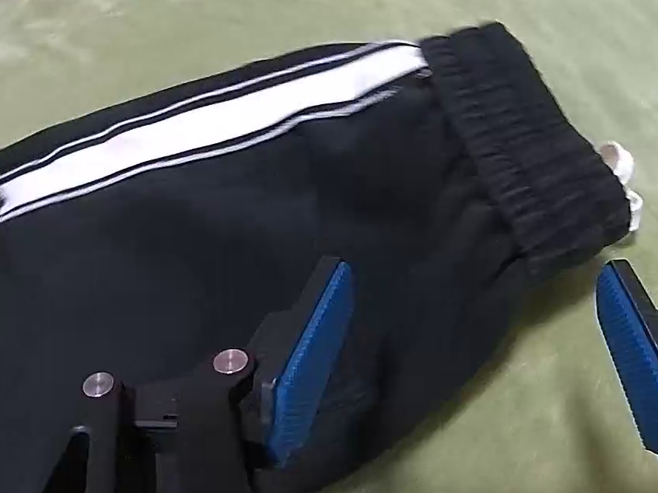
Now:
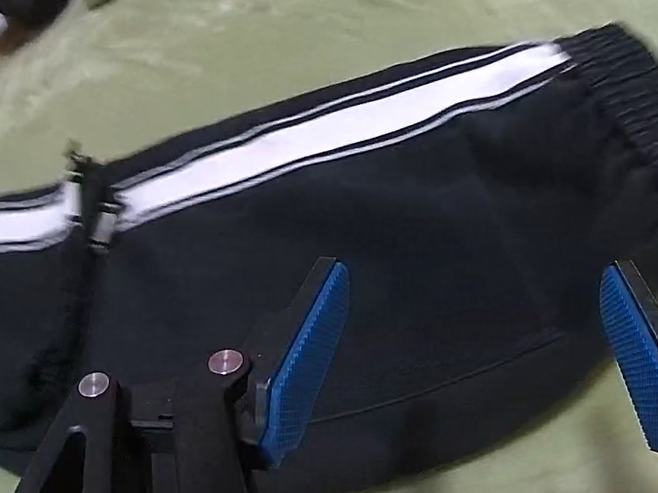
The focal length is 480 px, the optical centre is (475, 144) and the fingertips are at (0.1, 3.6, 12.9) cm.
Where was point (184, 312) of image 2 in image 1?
[40, 314]
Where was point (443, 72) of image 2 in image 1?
[298, 72]
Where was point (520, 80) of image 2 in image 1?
[373, 85]
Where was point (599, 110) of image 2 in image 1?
[447, 126]
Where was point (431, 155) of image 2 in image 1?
[268, 166]
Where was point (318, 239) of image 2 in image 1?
[150, 251]
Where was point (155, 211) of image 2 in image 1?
[20, 208]
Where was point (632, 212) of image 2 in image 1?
[468, 256]
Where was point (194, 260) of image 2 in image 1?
[44, 263]
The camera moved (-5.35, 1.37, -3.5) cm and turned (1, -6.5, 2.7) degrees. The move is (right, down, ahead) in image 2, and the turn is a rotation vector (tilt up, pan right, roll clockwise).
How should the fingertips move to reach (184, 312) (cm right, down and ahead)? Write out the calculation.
Same point in image 1: (40, 314)
Lens distortion: too large to triangulate
Depth ≈ 21.2 cm
Right of the camera ≈ -15.7 cm
Down from the camera ≈ 9.1 cm
From the fingertips = (right, down, depth) - fingertips = (-15.7, 9.1, 21.2) - (0.1, 3.6, 12.9) = (-15.8, 5.5, 8.3) cm
Would the fingertips close on that exact spot? no
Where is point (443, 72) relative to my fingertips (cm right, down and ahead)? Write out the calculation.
Same point in image 1: (298, 72)
Lens distortion: too large to triangulate
Depth ≈ 30.9 cm
Right of the camera = (x - centre x) * depth / focal length = (443 - 475) * 30.9 / 480 = -2.1 cm
Down from the camera = (y - centre y) * depth / focal length = (72 - 144) * 30.9 / 480 = -4.6 cm
From the fingertips = (right, down, depth) - fingertips = (-2.1, -4.6, 30.9) - (0.1, 3.6, 12.9) = (-2.2, -8.2, 18.0) cm
Would the fingertips close on that exact spot? no
